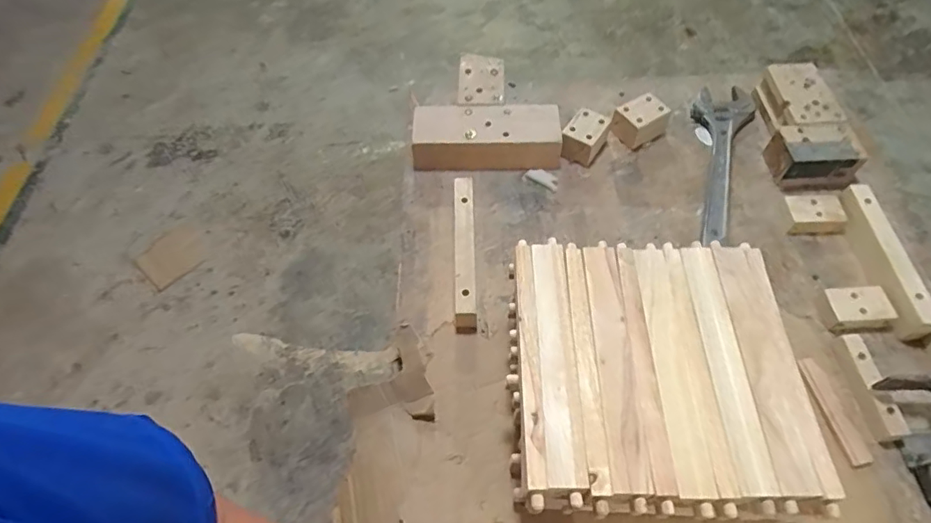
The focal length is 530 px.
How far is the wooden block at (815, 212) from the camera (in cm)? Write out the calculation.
Edge pixels: (786, 215), (845, 213)
Actual size ≈ 8.7 cm
Size in the image = sqrt((845 - 786)^2 + (215 - 213)^2) = 59 px
Depth = focal length * actual size / size in the image = 530 * 8.7 / 59 = 78.2 cm
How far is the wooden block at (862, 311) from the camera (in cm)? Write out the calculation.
Edge pixels: (819, 313), (893, 307)
Actual size ≈ 9.8 cm
Size in the image = sqrt((893 - 819)^2 + (313 - 307)^2) = 74 px
Depth = focal length * actual size / size in the image = 530 * 9.8 / 74 = 70.2 cm
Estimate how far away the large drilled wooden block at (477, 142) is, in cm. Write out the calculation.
Edge pixels: (411, 137), (561, 137)
Actual size ≈ 24.1 cm
Size in the image = 561 - 411 = 150 px
Depth = focal length * actual size / size in the image = 530 * 24.1 / 150 = 85.2 cm
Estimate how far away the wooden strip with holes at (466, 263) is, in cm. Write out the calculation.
Edge pixels: (464, 177), (466, 332)
Actual size ≈ 21.6 cm
Size in the image = sqrt((466 - 464)^2 + (332 - 177)^2) = 155 px
Depth = focal length * actual size / size in the image = 530 * 21.6 / 155 = 73.9 cm
